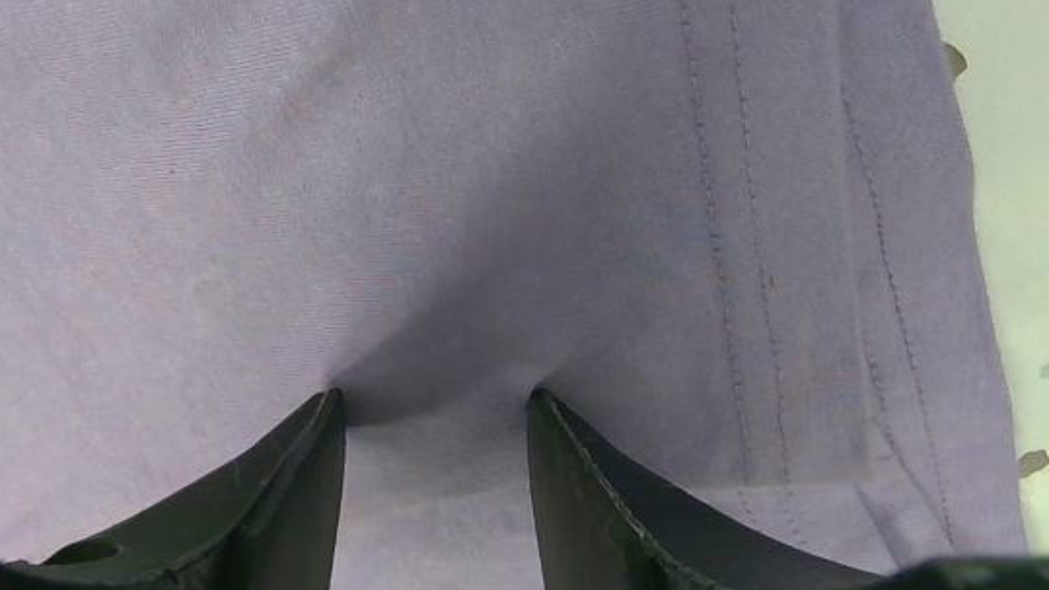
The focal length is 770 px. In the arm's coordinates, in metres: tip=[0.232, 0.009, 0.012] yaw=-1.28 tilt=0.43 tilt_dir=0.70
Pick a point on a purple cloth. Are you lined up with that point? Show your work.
Purple cloth: at (440, 127)
Going straight down, the gripper lands at: (440, 393)
Offset right in the image ≈ 0.001 m
Offset up in the image ≈ 0.054 m
Image right, in the arm's axes = (cos(yaw), sin(yaw)) = (cos(-1.28), sin(-1.28)) = (0.287, -0.958)
Image up, in the arm's axes = (-sin(yaw), cos(yaw)) = (0.958, 0.287)
Move = offset right · image right + offset up · image up = 0.001 · (0.287, -0.958) + 0.054 · (0.958, 0.287) = (0.052, 0.015) m
New position = tip + move = (0.232, 0.009) + (0.052, 0.015) = (0.284, 0.024) m
Distance to move = √(0.052² + 0.015²) = 0.054 m
Lined up (within 0.02 m)? 0.054 ≥ 0.02, so no
